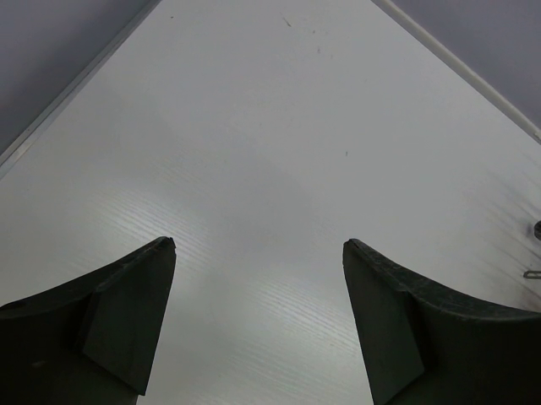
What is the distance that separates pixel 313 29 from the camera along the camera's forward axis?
1.434 feet

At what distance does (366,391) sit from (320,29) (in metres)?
0.45

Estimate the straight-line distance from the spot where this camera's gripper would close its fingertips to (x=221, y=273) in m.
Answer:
0.20

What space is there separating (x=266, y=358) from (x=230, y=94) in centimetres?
29.0

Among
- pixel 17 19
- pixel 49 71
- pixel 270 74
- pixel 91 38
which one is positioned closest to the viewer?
pixel 17 19

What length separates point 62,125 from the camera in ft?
1.03

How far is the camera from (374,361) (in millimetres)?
107

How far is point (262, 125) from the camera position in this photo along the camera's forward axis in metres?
0.39

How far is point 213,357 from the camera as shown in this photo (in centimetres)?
32.0

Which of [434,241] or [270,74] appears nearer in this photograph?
[270,74]

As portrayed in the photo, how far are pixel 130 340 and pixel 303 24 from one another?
1.455 feet

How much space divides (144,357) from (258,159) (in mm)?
283

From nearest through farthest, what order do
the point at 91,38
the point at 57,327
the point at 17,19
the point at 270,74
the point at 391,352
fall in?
the point at 57,327, the point at 391,352, the point at 17,19, the point at 91,38, the point at 270,74

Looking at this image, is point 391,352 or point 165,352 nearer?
point 391,352

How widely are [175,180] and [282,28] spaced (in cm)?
24.6

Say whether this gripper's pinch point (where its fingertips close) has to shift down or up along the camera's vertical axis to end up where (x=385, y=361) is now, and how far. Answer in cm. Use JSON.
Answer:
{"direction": "down", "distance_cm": 3.0}

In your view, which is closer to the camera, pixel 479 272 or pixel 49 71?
pixel 49 71

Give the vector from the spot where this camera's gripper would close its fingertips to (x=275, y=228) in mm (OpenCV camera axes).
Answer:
(8, 7, 217)

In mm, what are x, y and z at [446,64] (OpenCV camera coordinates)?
(275, -226, 518)

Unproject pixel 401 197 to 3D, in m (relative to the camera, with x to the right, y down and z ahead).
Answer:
(0.168, -0.012, 0.433)

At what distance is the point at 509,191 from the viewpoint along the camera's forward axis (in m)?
0.51

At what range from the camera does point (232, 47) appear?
0.39 m

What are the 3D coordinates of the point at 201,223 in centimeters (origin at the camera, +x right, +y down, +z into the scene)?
(-7.3, 1.6, 34.1)

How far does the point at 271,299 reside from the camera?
1.147 feet

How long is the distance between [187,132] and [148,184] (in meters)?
0.07

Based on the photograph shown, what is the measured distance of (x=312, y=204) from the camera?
38.7cm

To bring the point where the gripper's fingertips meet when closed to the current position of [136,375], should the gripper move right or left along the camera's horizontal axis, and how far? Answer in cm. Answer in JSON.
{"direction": "left", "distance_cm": 3.9}
